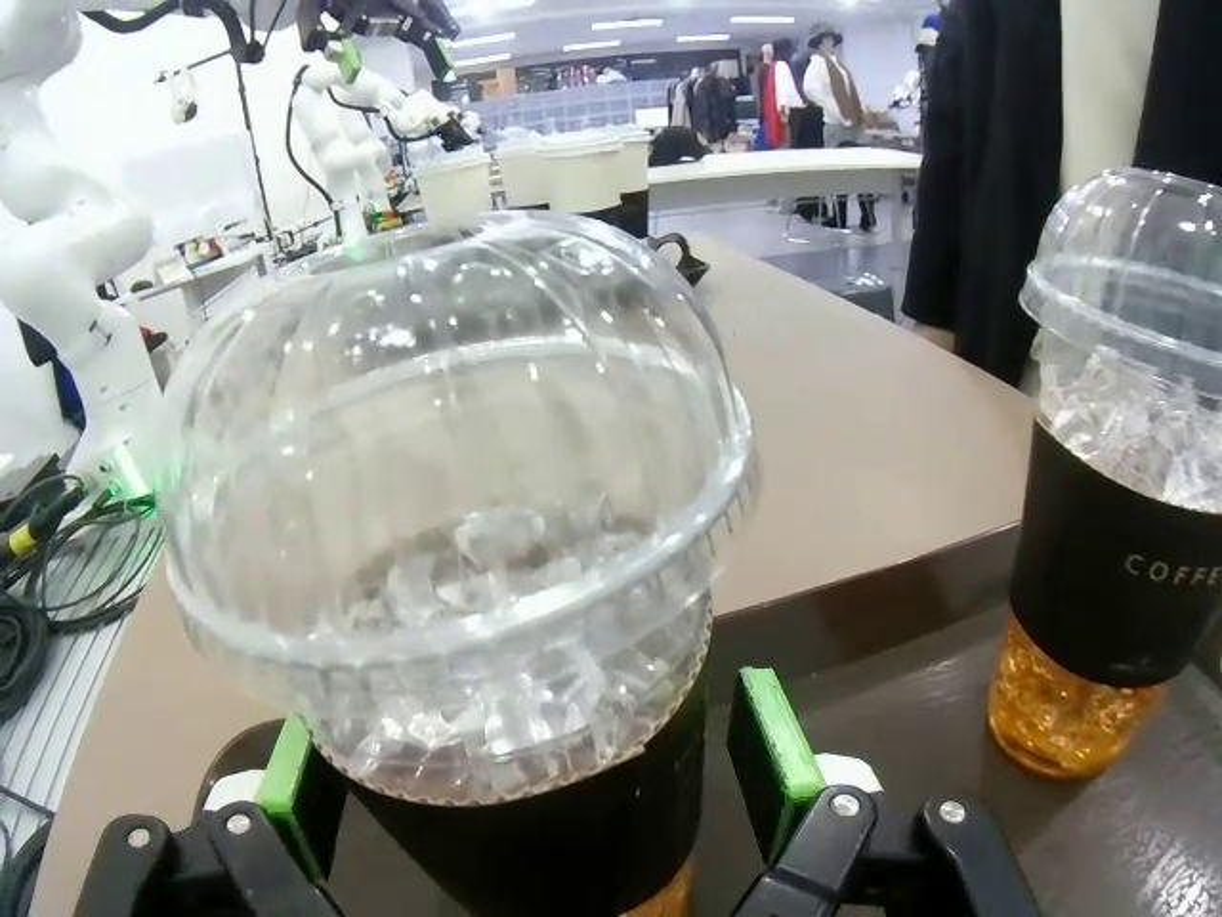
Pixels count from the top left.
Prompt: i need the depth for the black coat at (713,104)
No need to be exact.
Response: about 551 cm

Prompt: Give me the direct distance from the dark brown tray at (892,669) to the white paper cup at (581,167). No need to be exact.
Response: about 58 cm

